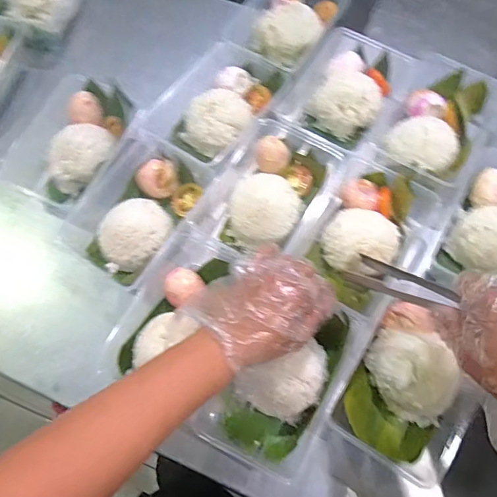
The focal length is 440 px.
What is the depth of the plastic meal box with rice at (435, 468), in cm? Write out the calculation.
Opposite edges: (328, 451), (496, 451)
True size ≈ 16.8 cm
Size in the image = 496 - 328 = 168 px
Depth = focal length · true size / size in the image = 440 · 16.8 / 168 = 44.0 cm
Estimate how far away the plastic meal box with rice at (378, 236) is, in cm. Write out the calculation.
Opposite edges: (362, 161), (362, 313)
True size ≈ 17.1 cm
Size in the image = 313 - 161 = 152 px
Depth = focal length · true size / size in the image = 440 · 17.1 / 152 = 49.5 cm
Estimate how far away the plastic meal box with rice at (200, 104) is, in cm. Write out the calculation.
Opposite edges: (251, 51), (177, 147)
True size ≈ 15.5 cm
Size in the image = √((251 - 177)² + (147 - 51)²) = 121 px
Depth = focal length · true size / size in the image = 440 · 15.5 / 121 = 56.4 cm
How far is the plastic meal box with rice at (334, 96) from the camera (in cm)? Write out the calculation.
Opposite edges: (372, 39), (324, 141)
True size ≈ 14.5 cm
Size in the image = √((372 - 324)² + (141 - 39)²) = 113 px
Depth = focal length · true size / size in the image = 440 · 14.5 / 113 = 56.5 cm
